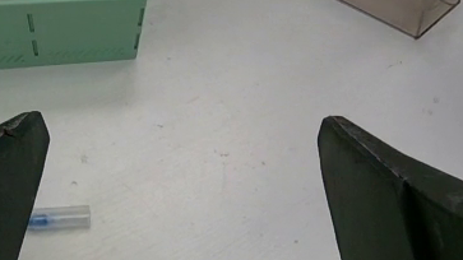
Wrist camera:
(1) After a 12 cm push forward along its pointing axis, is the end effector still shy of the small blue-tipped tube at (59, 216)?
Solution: no
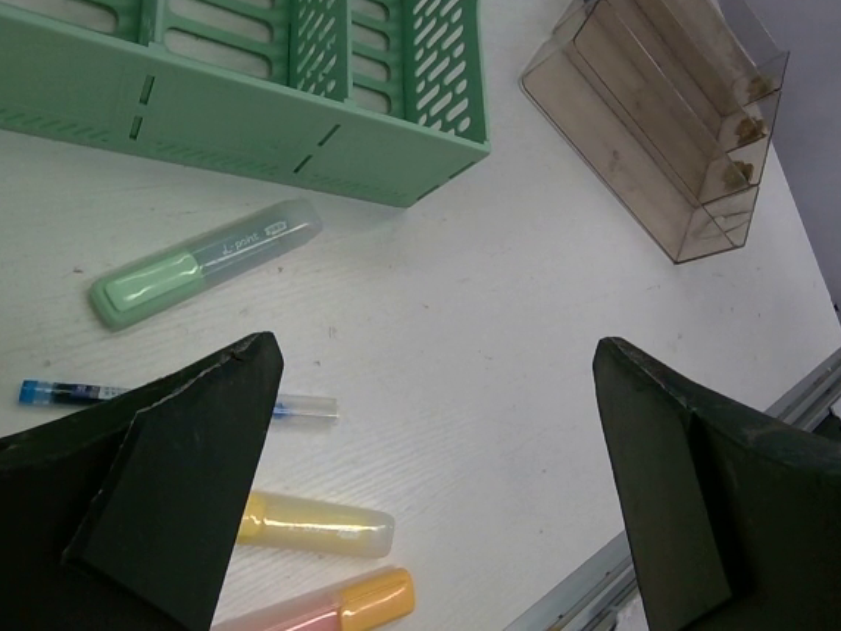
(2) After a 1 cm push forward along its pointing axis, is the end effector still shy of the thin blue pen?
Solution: yes
